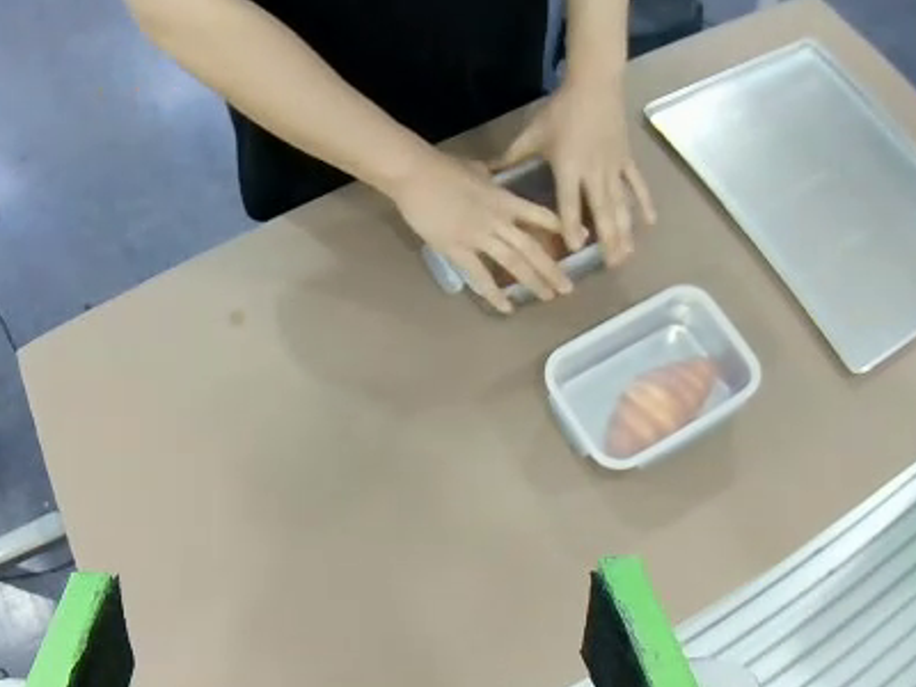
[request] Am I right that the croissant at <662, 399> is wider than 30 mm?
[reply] yes
